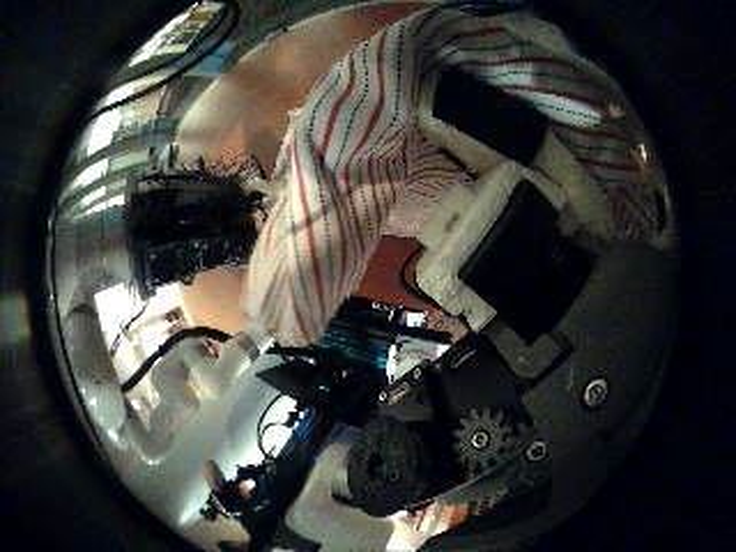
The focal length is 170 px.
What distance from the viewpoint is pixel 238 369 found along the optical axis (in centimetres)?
35.1

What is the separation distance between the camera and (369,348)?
437 millimetres

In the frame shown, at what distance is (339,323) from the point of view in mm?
443

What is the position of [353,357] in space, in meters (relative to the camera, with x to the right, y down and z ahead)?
(-0.029, 0.251, 0.475)

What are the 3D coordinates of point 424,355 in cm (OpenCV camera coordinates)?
(14.3, 19.4, 36.6)

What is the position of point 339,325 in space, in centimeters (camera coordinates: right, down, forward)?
(-6.3, 14.2, 44.5)

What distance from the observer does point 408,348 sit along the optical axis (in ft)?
1.250

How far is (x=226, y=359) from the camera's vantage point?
13.39 inches

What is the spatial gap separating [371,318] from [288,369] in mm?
371

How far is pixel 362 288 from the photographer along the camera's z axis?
309mm

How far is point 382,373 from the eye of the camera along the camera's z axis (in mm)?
456

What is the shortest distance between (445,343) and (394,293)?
0.190m

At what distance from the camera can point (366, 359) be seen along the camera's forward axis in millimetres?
457

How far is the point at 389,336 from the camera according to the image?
1.302 feet
